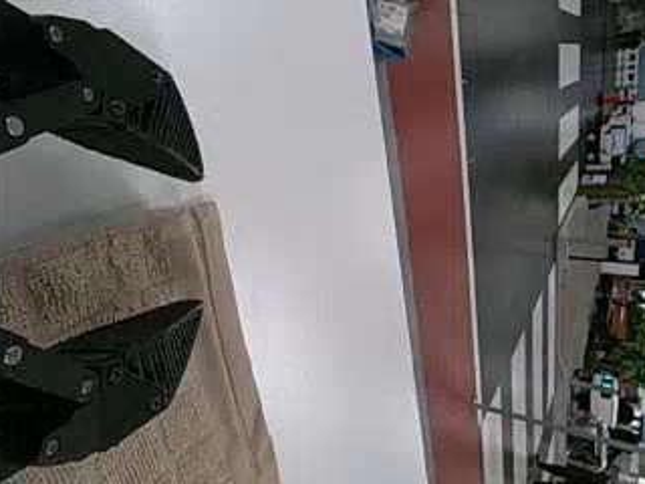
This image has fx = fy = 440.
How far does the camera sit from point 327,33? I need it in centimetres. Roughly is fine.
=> 31
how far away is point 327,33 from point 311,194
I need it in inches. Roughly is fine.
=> 5
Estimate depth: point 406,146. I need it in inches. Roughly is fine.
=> 84
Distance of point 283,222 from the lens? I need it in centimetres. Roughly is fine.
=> 29
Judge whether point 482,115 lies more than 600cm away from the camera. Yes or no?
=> no
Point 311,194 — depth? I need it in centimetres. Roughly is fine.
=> 31
